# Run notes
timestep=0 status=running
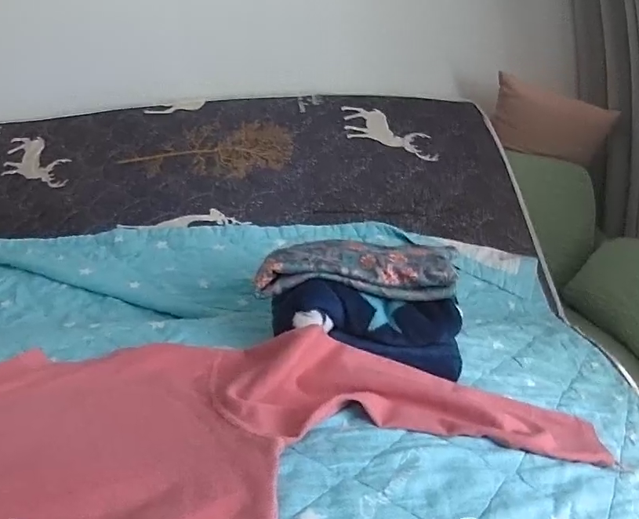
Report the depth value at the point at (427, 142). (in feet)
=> 4.2 feet
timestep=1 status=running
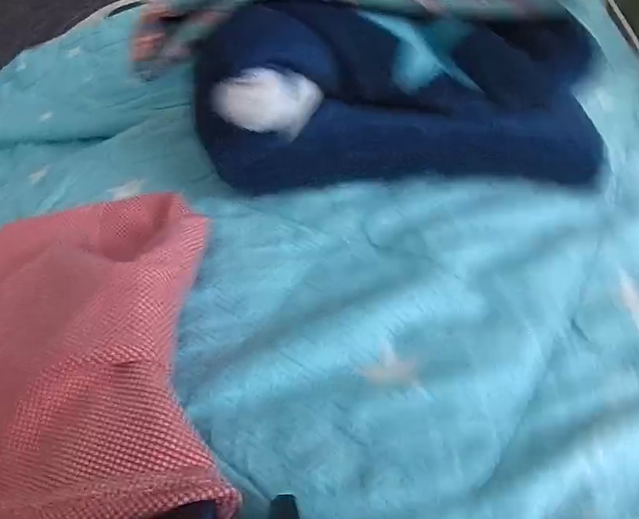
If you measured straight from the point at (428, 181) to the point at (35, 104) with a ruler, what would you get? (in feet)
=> 1.8 feet
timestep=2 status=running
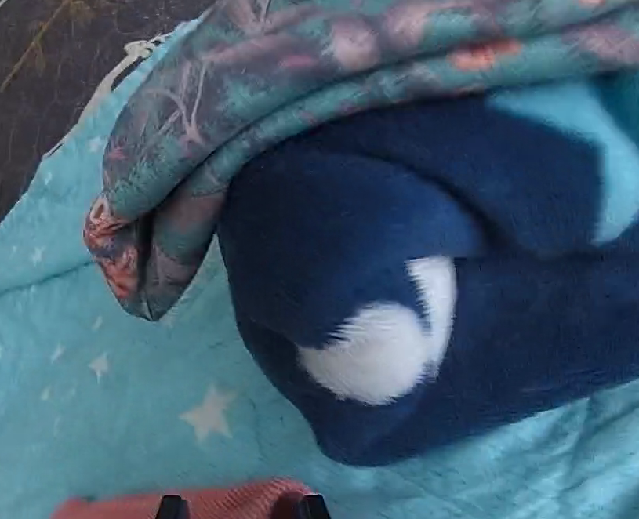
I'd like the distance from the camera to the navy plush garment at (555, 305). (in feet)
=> 0.3 feet
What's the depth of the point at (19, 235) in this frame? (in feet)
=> 2.0 feet
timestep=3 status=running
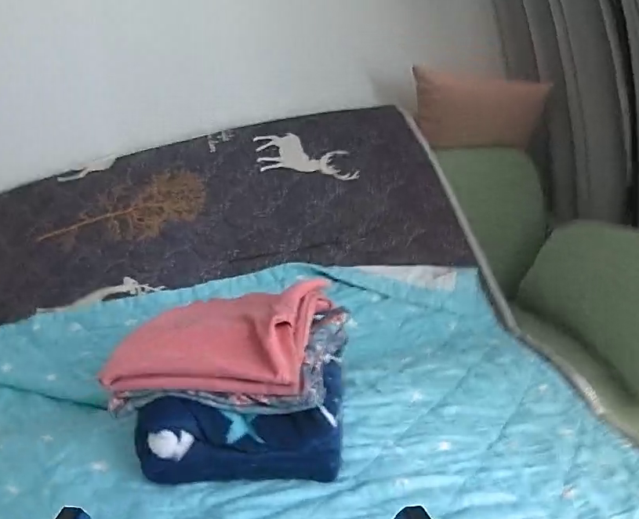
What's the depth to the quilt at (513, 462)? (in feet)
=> 1.5 feet
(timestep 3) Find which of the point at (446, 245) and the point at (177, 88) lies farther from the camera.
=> The point at (177, 88)
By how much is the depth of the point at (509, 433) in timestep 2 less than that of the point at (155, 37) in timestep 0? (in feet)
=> 4.0 feet
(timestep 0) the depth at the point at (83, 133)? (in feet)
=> 4.1 feet
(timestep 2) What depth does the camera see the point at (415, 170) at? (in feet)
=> 0.3 feet
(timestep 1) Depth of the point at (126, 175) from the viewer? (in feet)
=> 0.9 feet
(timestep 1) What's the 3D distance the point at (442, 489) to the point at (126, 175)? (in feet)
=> 0.8 feet
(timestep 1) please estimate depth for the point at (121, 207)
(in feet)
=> 0.7 feet
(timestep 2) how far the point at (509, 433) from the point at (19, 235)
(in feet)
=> 2.2 feet
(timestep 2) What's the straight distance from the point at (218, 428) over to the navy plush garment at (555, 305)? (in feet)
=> 0.4 feet
